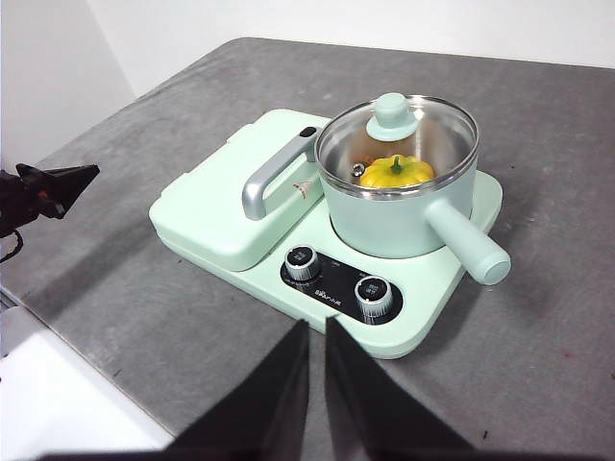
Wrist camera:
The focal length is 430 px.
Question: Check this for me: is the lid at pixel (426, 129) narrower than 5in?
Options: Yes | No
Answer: Yes

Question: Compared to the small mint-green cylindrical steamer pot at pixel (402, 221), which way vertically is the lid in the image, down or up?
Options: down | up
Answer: up

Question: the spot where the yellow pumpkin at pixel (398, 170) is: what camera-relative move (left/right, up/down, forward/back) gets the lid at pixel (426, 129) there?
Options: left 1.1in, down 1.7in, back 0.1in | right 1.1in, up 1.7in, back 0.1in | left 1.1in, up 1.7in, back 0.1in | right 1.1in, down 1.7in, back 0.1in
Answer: left 1.1in, down 1.7in, back 0.1in

